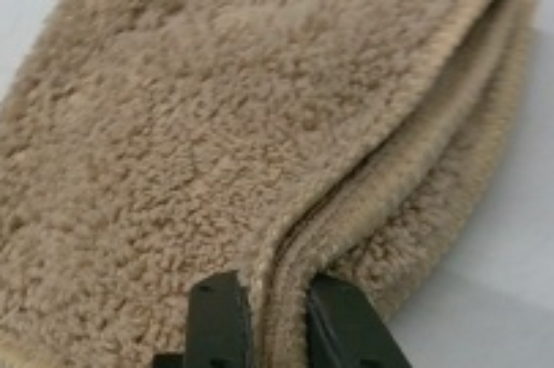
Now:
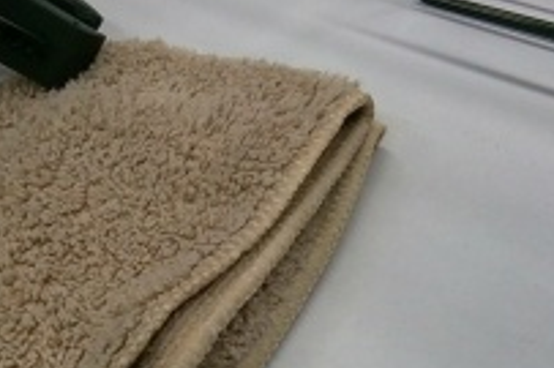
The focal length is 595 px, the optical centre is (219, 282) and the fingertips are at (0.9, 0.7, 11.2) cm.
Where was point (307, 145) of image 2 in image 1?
[452, 14]
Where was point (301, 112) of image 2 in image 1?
out of view
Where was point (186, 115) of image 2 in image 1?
[280, 24]
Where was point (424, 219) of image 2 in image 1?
out of view
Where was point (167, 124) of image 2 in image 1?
[259, 42]
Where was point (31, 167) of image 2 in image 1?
[119, 135]
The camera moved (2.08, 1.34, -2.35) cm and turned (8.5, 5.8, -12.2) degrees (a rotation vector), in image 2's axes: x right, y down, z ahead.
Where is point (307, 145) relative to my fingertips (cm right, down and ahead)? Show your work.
Same point in image 1: (452, 14)
Lens distortion: small
With the camera's turn undone = (452, 14) rotated by (-8.5, -5.8, 12.2) degrees = (414, 165)
Shift in x = 414 - 307 = 107 px
Pixels from centre = 414 - 219 = 195 px
Depth = (focal length * move right - pixels from centre * move ahead) / shift = (595 * 2.08 - 195 * (-2.35)) / 107 = (1237.6 - (-458.25)) / 107 = 1695.85 / 107 = 15.8 cm
Right of the camera = (x - centre x) * depth / focal length = (307 - 219) * 15.8 / 595 = 2.3 cm
Down from the camera = (y - centre y) * depth / focal length = (145 - 282) * 15.8 / 595 = -3.6 cm
From the fingertips = (right, down, depth) - fingertips = (2.3, -3.6, 15.8) - (0.9, 0.7, 11.2) = (1.4, -4.3, 4.6) cm
Between the fingers? no
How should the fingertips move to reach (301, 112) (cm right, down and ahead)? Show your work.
Same point in image 1: out of view, so can't triangulate
Depth ~ 16.0 cm
Right of the camera = (x - centre x) * depth / focal length = (301 - 219) * 16.0 / 595 = 2.2 cm
Down from the camera = (y - centre y) * depth / focal length = (112 - 282) * 16.0 / 595 = -4.6 cm
From the fingertips = (right, down, depth) - fingertips = (2.2, -4.6, 16.0) - (0.9, 0.7, 11.2) = (1.3, -5.3, 4.8) cm
Between the fingers? no
